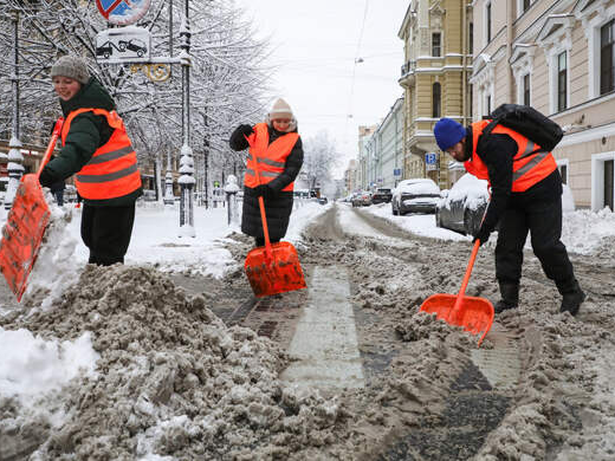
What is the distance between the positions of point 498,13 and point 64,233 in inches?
843

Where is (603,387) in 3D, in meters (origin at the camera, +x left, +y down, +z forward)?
(-1.40, 0.74, 2.28)

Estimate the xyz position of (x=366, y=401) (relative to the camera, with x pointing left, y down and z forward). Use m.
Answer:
(-0.27, 0.78, 2.23)

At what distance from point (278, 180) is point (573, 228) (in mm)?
6831

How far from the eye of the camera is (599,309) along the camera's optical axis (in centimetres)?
376

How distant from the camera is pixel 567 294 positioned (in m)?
3.71

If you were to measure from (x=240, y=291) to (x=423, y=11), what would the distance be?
36.0m

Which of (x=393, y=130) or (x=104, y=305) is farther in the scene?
(x=393, y=130)

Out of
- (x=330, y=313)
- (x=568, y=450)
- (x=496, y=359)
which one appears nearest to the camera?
(x=568, y=450)

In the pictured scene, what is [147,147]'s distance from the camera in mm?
16989

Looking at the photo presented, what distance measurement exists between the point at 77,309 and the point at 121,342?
1.48 feet

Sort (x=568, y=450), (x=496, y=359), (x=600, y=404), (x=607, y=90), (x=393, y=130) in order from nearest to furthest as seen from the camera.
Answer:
(x=568, y=450) < (x=600, y=404) < (x=496, y=359) < (x=607, y=90) < (x=393, y=130)

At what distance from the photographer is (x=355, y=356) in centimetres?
288

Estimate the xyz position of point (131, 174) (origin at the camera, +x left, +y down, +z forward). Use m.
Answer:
(1.28, -0.41, 3.58)

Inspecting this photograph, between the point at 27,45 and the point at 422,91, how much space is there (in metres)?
26.4

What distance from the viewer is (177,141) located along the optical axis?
15828 mm

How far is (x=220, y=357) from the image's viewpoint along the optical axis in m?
2.49

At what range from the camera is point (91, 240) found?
3631 millimetres

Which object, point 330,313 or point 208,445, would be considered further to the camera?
point 330,313

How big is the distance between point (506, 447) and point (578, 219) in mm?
8725

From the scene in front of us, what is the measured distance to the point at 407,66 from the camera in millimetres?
41287

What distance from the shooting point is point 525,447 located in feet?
5.84

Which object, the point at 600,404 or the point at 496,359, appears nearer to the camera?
the point at 600,404
